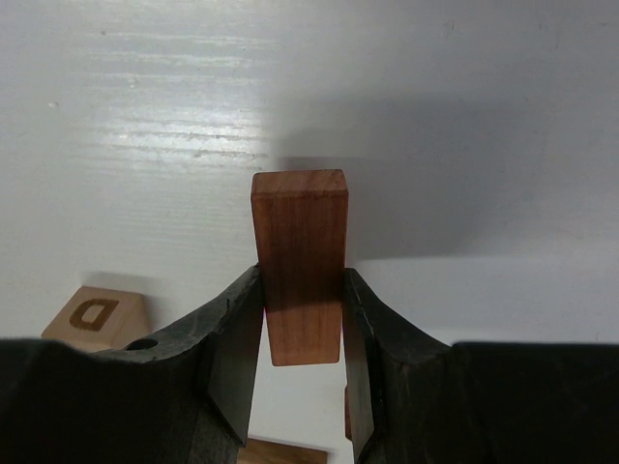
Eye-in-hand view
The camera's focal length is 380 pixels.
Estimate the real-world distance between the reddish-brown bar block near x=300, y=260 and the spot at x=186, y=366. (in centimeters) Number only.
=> 7.2
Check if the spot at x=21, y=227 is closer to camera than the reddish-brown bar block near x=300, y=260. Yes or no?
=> No.
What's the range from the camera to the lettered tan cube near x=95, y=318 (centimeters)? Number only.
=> 16.5
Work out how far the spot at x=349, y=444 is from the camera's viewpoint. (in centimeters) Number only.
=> 24.8
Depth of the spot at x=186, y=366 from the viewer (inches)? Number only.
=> 2.5
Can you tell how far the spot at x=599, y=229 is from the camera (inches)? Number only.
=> 5.7
